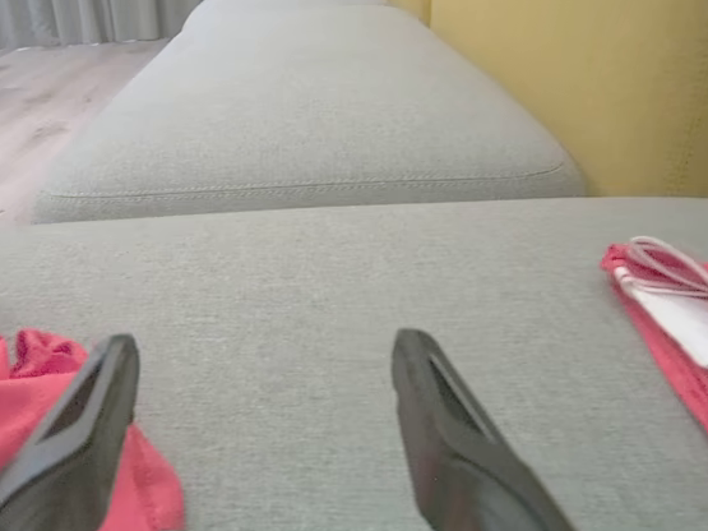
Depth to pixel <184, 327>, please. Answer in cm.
28.1 cm from the camera.
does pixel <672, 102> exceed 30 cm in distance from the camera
Yep
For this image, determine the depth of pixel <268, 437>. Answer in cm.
Looks like 22.3 cm.
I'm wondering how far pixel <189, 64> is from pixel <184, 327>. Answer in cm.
Estimated: 75.3 cm.
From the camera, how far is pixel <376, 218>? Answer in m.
Around 0.418 m.
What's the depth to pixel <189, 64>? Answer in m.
0.936 m.
